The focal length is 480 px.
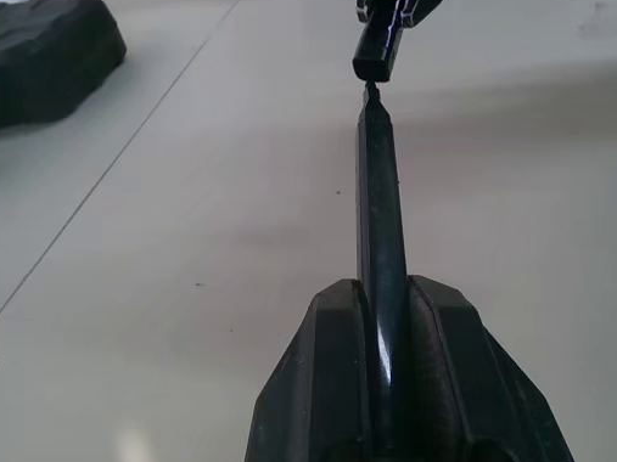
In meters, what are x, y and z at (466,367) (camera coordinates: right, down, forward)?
(0.022, 0.019, 0.063)

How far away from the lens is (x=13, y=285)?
290 millimetres

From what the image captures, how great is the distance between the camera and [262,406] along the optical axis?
67 mm

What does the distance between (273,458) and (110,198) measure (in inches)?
12.06

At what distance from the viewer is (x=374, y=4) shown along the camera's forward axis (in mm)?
139

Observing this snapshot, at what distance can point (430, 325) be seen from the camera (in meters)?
0.072

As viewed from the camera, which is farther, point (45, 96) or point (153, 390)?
point (45, 96)

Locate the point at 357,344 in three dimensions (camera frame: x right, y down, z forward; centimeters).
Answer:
(0.7, 1.7, 6.9)

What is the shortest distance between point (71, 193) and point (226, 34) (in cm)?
24.5

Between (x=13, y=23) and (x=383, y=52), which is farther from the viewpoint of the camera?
(x=13, y=23)

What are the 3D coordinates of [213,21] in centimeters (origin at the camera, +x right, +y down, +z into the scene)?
(-10.2, -22.7, 53.4)

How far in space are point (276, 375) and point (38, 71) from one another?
428mm

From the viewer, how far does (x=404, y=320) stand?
8.5 cm

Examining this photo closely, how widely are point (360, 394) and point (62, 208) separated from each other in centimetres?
32.8

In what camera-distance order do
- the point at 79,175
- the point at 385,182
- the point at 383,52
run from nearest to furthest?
1. the point at 385,182
2. the point at 383,52
3. the point at 79,175

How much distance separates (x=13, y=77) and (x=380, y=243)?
417 millimetres

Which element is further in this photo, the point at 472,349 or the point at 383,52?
the point at 383,52

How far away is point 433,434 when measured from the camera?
6.5cm

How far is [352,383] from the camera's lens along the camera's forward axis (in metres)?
0.062

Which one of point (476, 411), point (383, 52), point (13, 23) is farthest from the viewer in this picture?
point (13, 23)

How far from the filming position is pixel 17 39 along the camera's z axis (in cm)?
41.2

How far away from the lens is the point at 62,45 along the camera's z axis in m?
0.427
